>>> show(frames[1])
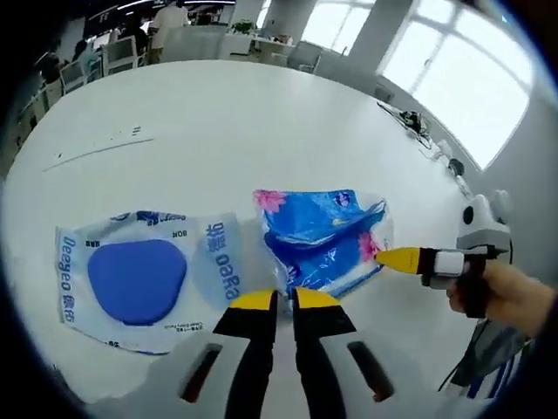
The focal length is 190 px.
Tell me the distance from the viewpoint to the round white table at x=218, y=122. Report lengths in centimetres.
27 cm

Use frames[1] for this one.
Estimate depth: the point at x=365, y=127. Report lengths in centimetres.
47 cm

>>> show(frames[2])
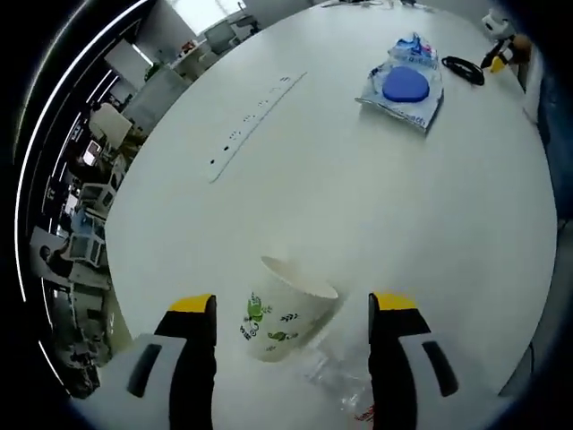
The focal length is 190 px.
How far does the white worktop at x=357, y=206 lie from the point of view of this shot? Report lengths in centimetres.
19 cm

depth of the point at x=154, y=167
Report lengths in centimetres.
41 cm

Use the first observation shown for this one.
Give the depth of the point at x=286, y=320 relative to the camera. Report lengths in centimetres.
14 cm

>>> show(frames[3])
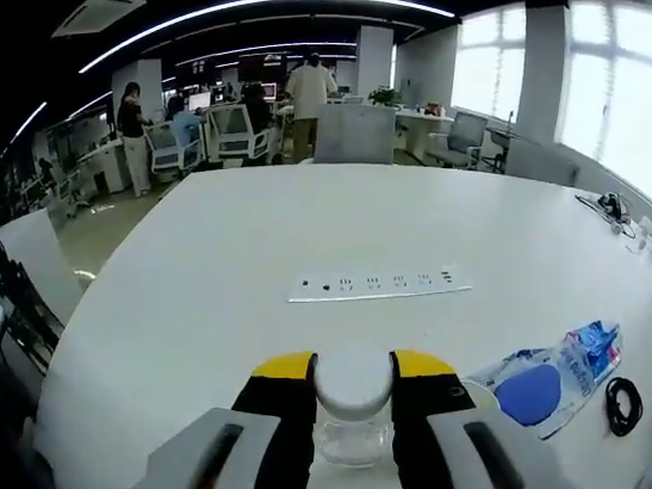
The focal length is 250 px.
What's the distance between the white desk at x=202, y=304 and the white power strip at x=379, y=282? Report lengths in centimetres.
27 cm

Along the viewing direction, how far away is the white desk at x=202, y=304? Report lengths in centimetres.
34 cm

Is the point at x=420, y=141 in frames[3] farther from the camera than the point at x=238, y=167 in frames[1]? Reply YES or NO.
YES

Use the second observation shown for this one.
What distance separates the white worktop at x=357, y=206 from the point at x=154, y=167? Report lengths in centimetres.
52 cm

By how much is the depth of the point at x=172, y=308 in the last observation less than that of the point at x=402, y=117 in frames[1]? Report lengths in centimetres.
58 cm

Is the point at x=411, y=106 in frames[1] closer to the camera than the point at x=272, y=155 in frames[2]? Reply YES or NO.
NO

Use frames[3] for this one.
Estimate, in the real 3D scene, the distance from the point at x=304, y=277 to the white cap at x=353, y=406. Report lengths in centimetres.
31 cm

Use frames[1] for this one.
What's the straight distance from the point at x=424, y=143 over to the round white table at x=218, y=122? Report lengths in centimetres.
98 cm

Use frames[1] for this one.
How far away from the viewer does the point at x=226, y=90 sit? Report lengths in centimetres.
36 cm

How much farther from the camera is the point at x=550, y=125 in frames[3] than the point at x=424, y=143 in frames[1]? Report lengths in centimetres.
82 cm

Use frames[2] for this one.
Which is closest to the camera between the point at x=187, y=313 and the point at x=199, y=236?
The point at x=187, y=313

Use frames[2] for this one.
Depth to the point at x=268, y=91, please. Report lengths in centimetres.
32 cm

